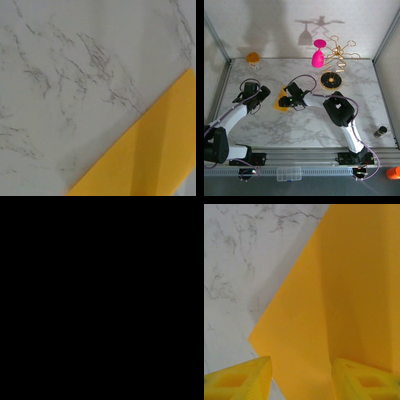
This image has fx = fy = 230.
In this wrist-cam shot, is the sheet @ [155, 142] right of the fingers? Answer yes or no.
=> yes
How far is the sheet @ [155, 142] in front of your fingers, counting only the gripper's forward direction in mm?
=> 119
